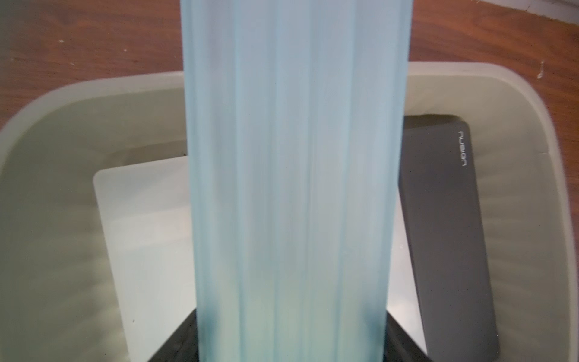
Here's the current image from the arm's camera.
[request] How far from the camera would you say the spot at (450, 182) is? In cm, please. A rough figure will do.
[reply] 17 centimeters
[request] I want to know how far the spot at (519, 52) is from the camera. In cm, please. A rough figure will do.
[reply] 22 centimeters
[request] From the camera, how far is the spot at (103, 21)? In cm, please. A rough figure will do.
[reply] 16 centimeters
